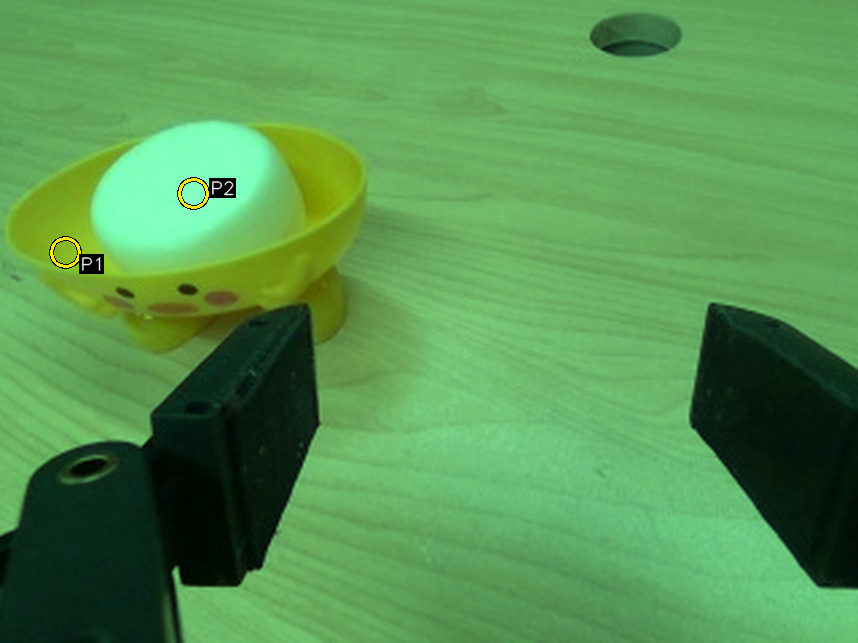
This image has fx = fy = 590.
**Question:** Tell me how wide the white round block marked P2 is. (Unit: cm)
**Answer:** ~6.3 cm

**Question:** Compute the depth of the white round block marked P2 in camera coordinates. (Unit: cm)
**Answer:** ~18.2 cm

